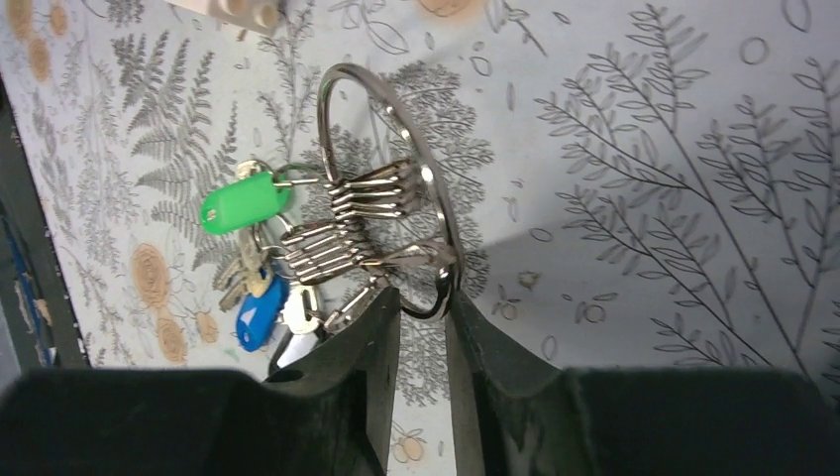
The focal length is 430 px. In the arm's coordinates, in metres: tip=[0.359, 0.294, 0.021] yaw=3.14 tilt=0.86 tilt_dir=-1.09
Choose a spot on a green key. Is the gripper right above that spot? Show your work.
Green key: at (249, 200)
Spot straight below the gripper: (434, 289)
Error right in the image ~ -0.090 m
Error up in the image ~ 0.032 m
Image right, in the arm's axes = (cos(yaw), sin(yaw)) = (cos(3.14), sin(3.14)) = (-1.000, 0.002)
Image up, in the arm's axes = (-sin(yaw), cos(yaw)) = (-0.002, -1.000)
Move = error right * image right + error up * image up = -0.090 * (-1.000, 0.002) + 0.032 * (-0.002, -1.000) = (0.090, -0.032) m
New position = tip + move = (0.359, 0.294) + (0.090, -0.032) = (0.449, 0.262) m
Distance to move = sqrt(0.090**2 + (-0.032)**2) = 0.096 m
Lined up (within 0.02 m)? 0.096 >= 0.02, so no
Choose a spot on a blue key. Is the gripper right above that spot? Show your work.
Blue key: at (261, 307)
Spot straight below the gripper: (434, 289)
Error right in the image ~ -0.094 m
Error up in the image ~ -0.019 m
Image right, in the arm's axes = (cos(yaw), sin(yaw)) = (cos(3.14), sin(3.14)) = (-1.000, 0.002)
Image up, in the arm's axes = (-sin(yaw), cos(yaw)) = (-0.002, -1.000)
Move = error right * image right + error up * image up = -0.094 * (-1.000, 0.002) + (-0.019) * (-0.002, -1.000) = (0.094, 0.019) m
New position = tip + move = (0.359, 0.294) + (0.094, 0.019) = (0.453, 0.313) m
Distance to move = sqrt(0.094**2 + 0.019**2) = 0.096 m
Lined up (within 0.02 m)? 0.096 >= 0.02, so no
